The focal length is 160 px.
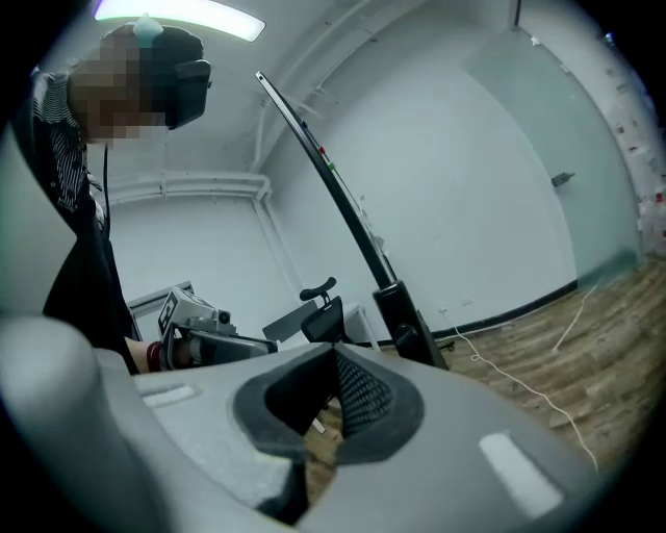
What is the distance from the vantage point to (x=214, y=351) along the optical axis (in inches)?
4.85

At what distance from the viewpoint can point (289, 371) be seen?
0.068 metres

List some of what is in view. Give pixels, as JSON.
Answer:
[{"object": "loose cable", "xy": [521, 386]}, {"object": "ceiling light", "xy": [177, 11]}, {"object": "office chair", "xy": [321, 312]}]

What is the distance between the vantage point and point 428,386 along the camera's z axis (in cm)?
5.6

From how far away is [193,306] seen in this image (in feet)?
0.531

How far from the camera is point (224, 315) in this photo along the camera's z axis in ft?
0.662

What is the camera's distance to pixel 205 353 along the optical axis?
12.4cm

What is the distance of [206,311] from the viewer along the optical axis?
18.0cm
